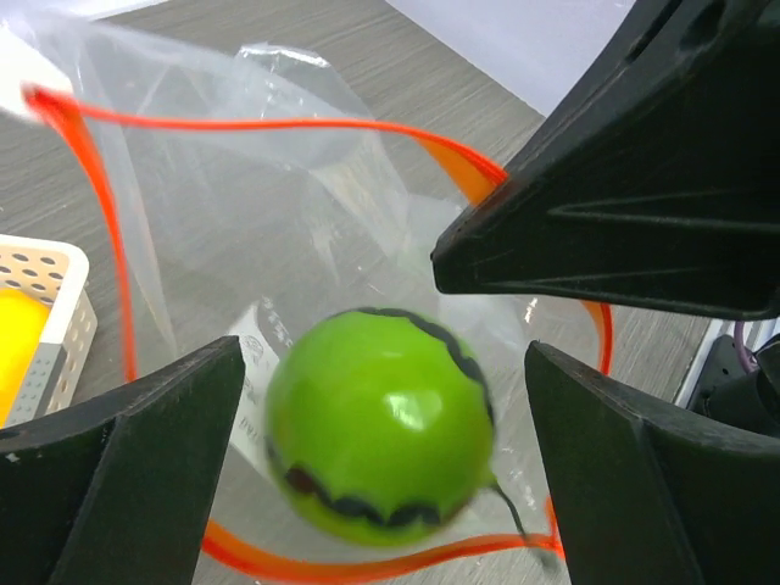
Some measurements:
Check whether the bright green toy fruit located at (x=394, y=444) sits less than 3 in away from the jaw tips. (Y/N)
Y
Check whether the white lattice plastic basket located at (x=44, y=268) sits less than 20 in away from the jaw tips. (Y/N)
Y
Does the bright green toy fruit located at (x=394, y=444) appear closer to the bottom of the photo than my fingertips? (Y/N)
Y
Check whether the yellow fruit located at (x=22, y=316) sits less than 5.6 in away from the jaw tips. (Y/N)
N
